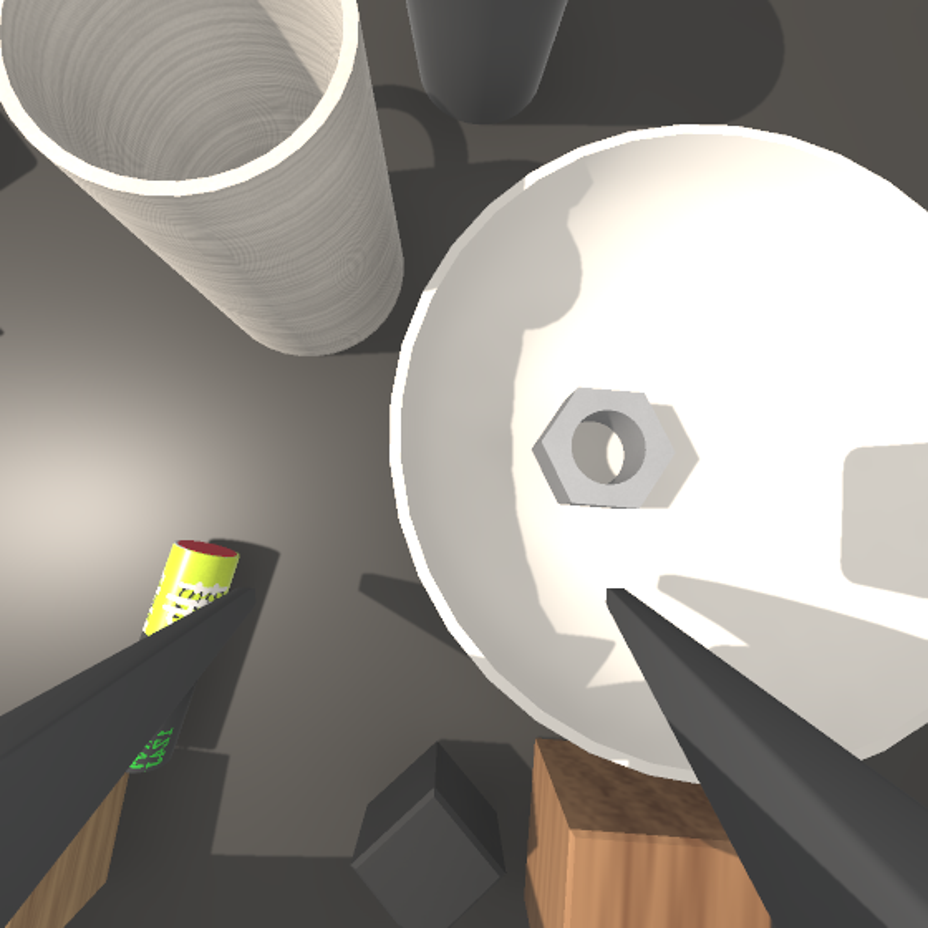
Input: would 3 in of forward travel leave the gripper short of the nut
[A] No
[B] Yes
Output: A
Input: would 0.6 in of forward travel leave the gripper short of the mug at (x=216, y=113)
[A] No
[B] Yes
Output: B
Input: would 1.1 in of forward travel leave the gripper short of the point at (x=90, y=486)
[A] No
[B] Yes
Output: B
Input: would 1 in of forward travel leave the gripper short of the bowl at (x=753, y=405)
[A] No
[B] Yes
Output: B
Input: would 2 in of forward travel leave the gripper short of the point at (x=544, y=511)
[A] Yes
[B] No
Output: B
